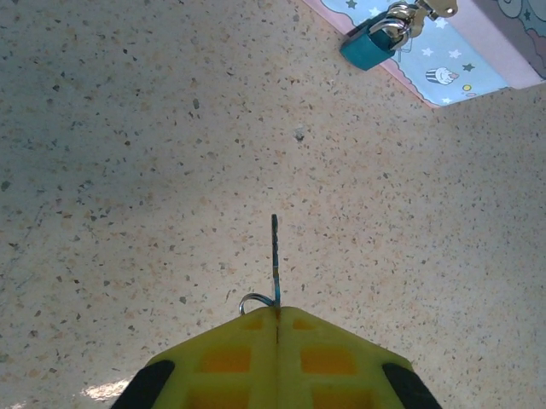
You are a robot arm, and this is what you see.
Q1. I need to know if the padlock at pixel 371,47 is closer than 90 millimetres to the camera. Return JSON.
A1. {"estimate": false}

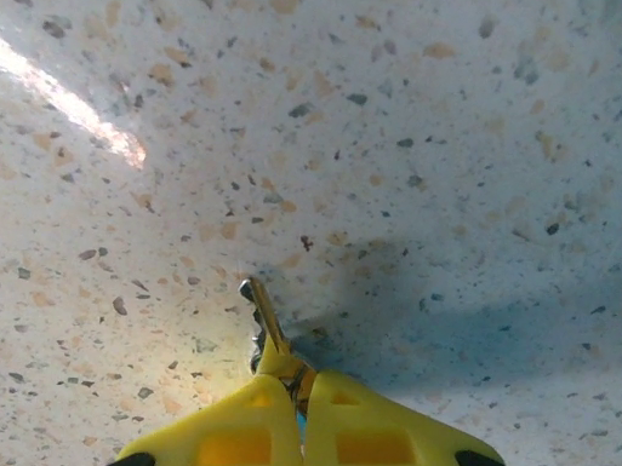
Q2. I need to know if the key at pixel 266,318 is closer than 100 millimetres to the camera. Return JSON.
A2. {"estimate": true}

